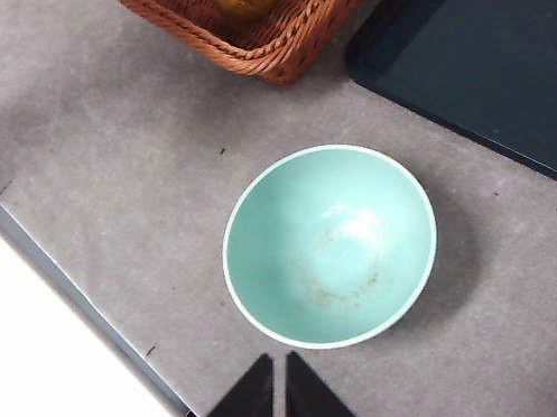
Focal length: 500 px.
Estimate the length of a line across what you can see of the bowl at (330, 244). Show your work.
Physical size ≈ 11.7 cm
Edge pixels: (224, 247), (435, 247)
Size in pixels = 435 − 224 = 211 px
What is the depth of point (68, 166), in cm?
43.3
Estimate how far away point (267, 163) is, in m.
0.372
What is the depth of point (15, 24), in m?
0.525
